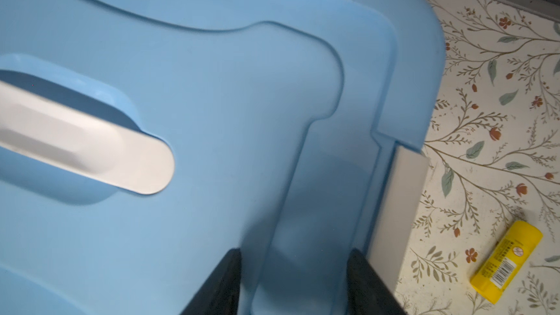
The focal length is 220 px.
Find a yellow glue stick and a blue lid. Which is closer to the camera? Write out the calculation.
Yellow glue stick: pixel (490, 281), depth ≈ 25.1 cm
Blue lid: pixel (268, 57), depth ≈ 10.2 cm
Comparison: 10.2 < 25.1
Closer to the camera: blue lid
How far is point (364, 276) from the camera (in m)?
0.076
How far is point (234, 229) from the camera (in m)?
0.096
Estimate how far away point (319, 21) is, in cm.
10.4
